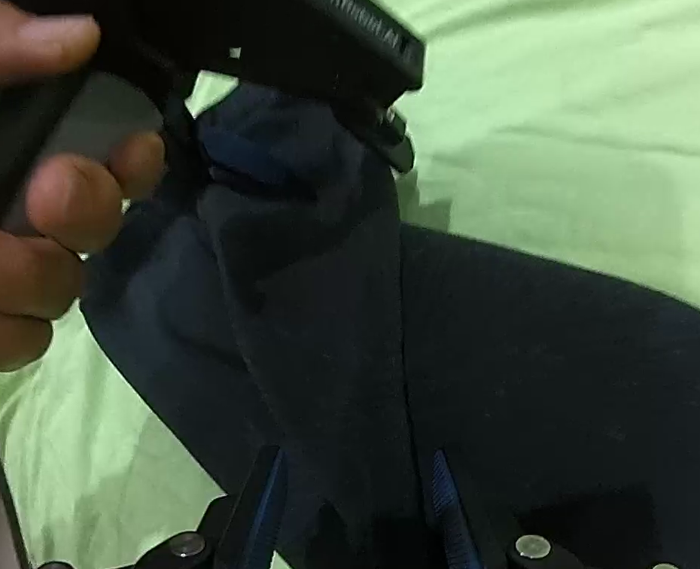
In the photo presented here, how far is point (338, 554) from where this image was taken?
5.78 inches

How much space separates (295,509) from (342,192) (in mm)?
137

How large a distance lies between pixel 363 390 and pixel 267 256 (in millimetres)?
79

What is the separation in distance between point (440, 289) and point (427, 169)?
7.3cm

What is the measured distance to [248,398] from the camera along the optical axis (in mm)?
201

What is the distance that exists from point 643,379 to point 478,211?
0.099 metres

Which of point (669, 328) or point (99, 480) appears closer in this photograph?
point (669, 328)

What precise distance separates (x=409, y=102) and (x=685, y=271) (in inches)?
6.59

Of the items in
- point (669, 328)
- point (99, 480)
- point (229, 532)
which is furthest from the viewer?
point (99, 480)

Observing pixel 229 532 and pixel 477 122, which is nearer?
pixel 229 532

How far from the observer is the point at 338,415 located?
16.5cm

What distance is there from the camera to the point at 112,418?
0.278 m

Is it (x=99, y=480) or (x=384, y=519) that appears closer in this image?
(x=384, y=519)

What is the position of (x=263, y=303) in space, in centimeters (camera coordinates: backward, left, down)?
(-19.9, 3.7, 0.8)

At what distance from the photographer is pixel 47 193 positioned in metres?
0.090

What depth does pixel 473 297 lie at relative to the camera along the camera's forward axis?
16.2 centimetres

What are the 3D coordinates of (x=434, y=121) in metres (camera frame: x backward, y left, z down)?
(-0.225, -0.043, -0.084)

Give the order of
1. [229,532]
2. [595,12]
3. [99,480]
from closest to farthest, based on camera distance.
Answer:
[229,532] < [595,12] < [99,480]

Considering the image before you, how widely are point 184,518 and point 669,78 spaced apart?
1.036 feet

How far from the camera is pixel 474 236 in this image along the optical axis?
0.187m

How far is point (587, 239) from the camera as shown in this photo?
159mm

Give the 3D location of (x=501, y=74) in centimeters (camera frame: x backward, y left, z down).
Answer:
(-21.1, -7.6, -10.9)

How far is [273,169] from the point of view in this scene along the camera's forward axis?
22.7 centimetres
